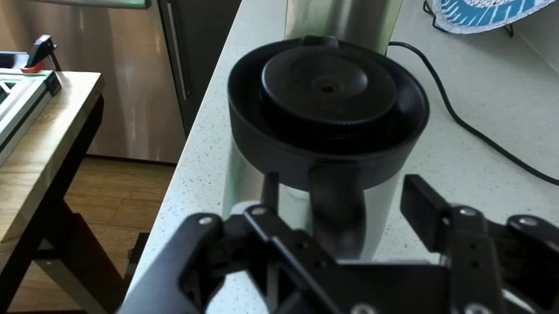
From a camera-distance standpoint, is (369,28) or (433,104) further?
(433,104)

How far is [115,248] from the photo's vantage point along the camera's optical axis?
1.258 metres

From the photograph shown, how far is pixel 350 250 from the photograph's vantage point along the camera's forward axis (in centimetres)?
15.6

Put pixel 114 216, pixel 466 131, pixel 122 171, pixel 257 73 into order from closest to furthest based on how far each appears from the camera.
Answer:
pixel 257 73, pixel 466 131, pixel 114 216, pixel 122 171

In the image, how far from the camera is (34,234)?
496mm

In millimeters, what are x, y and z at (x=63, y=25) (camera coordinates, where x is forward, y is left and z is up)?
(982, 668, 409)

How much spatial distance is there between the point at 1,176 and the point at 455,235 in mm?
629

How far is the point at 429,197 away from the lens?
137 millimetres

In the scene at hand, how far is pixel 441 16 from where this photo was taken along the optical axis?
715 millimetres

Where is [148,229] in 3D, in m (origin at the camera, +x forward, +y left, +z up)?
(1.321, 0.549, -0.293)

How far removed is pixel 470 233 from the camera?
0.101m

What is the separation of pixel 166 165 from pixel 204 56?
2.214 ft

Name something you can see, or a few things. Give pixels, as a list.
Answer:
- black cord (457,118)

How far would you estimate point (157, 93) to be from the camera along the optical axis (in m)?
1.161

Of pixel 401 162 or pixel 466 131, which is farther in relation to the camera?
pixel 466 131

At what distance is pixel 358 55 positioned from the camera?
0.228 m

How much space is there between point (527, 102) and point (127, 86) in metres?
1.157

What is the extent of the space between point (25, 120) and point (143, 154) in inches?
35.54
